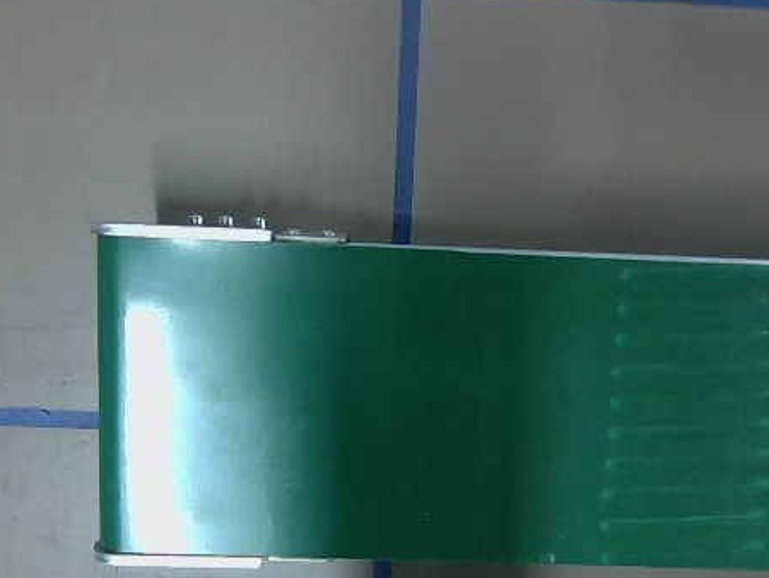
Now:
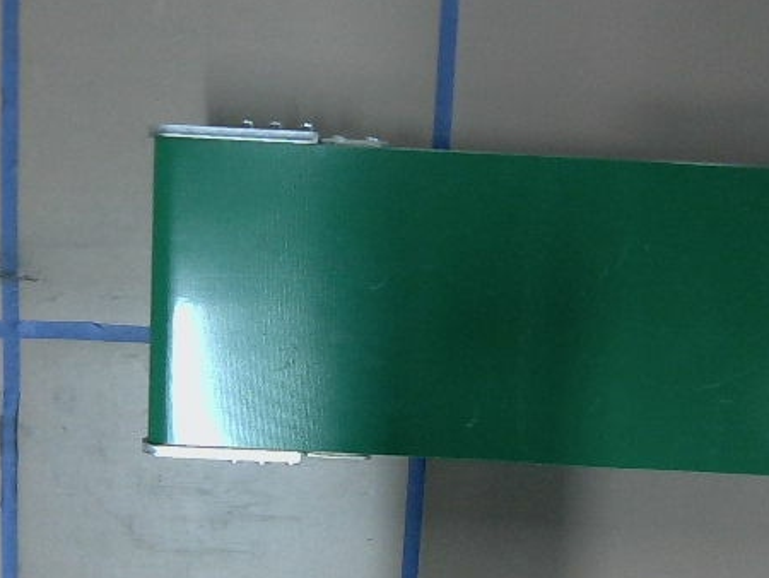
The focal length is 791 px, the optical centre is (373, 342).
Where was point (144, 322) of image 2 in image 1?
[94, 410]
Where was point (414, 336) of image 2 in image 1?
[373, 436]
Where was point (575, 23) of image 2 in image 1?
[537, 97]
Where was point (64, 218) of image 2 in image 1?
[7, 302]
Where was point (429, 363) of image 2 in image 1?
[390, 464]
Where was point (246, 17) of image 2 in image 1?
[195, 92]
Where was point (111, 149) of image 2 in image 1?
[55, 230]
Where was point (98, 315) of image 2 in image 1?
[46, 401]
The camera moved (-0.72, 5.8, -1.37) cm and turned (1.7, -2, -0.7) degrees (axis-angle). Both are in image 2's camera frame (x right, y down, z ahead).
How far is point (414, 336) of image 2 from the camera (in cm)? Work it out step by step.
Match in image 1: (373, 436)
Lens distortion: small
Without the rotation = (373, 436) rotated by (-1.7, 2, 0.7) degrees = (399, 460)
Parallax in y = 460 − 336 = 124 px
Pixels from centre = 460 − 342 = 118 px
Depth = (focal length × move down − pixels from centre × move ahead) / parallax = (791 × 5.8 − 118 × (-1.37)) / 124 = (4587.8 − (-161.66)) / 124 = 4749.46 / 124 = 38.3 cm
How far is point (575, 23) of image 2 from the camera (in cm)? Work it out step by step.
Match in image 1: (537, 97)
Lens distortion: small
Without the rotation = (537, 97) rotated by (-1.7, 2, 0.7) degrees = (567, 123)
Parallax in y = 123 − 23 = 100 px
Pixels from centre = 123 − 342 = -219 px
Depth = (focal length × move down − pixels from centre × move ahead) / parallax = (791 × 5.8 − (-219) × (-1.37)) / 100 = (4587.8 − 300.03) / 100 = 4287.77 / 100 = 42.9 cm
